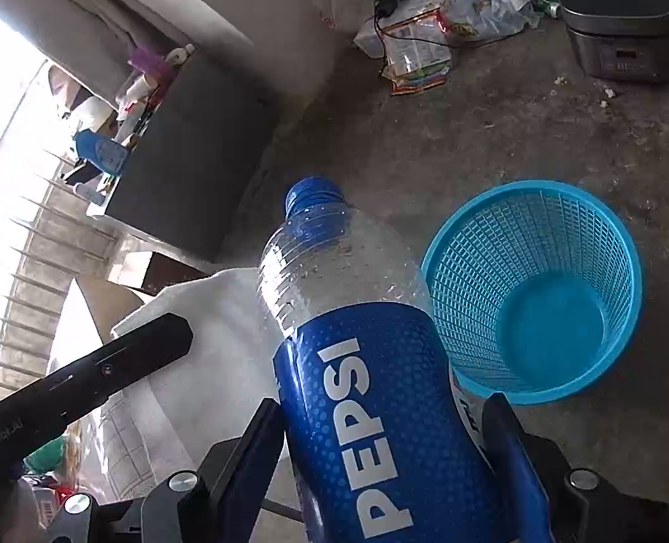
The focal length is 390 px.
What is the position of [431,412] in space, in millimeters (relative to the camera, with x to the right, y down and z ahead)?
(24, 35, 91)

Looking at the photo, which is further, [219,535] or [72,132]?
[72,132]

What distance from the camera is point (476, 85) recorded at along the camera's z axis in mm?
808

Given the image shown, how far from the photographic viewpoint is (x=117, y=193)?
96.6 centimetres

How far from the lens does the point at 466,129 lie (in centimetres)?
77.8

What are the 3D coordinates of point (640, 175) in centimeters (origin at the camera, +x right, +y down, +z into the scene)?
(50.8, -18.0, 49.9)

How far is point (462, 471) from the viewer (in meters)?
0.080

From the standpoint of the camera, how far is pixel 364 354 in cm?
10.1

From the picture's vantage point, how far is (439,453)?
0.082 meters

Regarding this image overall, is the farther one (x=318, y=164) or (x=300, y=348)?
(x=318, y=164)

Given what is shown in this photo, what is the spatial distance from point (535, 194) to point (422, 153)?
466mm

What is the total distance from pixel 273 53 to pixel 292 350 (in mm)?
1240

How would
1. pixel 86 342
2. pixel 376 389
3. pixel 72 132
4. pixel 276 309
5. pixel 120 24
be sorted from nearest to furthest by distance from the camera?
1. pixel 376 389
2. pixel 276 309
3. pixel 86 342
4. pixel 120 24
5. pixel 72 132

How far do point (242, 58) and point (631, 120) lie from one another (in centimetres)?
113.2

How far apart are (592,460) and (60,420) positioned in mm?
592

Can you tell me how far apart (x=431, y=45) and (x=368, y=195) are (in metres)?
0.456

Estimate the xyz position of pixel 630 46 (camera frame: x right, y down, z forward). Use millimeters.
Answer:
(495, -419, 451)

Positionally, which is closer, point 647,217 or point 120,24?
point 647,217

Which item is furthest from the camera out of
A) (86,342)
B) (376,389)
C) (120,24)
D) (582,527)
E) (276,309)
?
(120,24)

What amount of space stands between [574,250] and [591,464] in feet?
1.002

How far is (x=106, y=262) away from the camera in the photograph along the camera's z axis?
2239 mm

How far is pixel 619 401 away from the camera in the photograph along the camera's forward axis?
0.415 m

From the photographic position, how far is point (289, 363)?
111 mm
